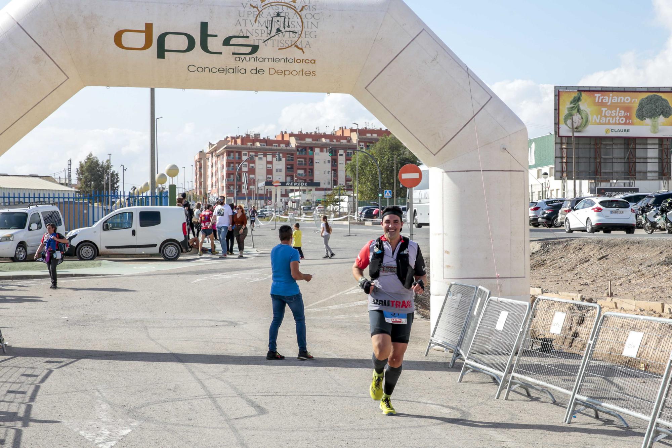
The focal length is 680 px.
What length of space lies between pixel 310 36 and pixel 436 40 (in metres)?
1.62

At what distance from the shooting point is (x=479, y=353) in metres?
7.77

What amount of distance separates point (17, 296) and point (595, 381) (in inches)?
473

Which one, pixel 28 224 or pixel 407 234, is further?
pixel 407 234

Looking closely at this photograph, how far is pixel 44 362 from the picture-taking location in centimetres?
788

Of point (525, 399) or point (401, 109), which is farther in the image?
point (401, 109)

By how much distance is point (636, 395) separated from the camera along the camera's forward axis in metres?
5.66

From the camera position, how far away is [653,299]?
14.8 meters

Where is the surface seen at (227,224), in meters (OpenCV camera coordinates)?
(-3.64, 0.00, 22.78)

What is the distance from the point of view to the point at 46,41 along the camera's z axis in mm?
8117

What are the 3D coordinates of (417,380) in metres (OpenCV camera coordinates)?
(0.90, 1.72, 7.43)

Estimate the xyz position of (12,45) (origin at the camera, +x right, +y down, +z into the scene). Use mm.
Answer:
(-3832, -2116, 8023)

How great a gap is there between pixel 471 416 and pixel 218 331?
540 cm

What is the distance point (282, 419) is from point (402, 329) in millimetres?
1336

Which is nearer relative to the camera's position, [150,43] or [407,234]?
[150,43]

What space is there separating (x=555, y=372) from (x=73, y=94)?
6761 millimetres

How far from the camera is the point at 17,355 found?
830cm

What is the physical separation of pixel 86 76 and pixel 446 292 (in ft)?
17.9

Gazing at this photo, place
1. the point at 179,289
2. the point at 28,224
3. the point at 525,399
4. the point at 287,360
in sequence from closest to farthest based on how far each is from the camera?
the point at 525,399, the point at 287,360, the point at 179,289, the point at 28,224

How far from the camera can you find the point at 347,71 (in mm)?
8727

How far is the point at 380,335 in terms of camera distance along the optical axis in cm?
607

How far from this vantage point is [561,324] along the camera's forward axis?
6.64 m

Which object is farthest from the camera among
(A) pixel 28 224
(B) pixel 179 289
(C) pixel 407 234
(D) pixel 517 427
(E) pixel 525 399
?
(C) pixel 407 234
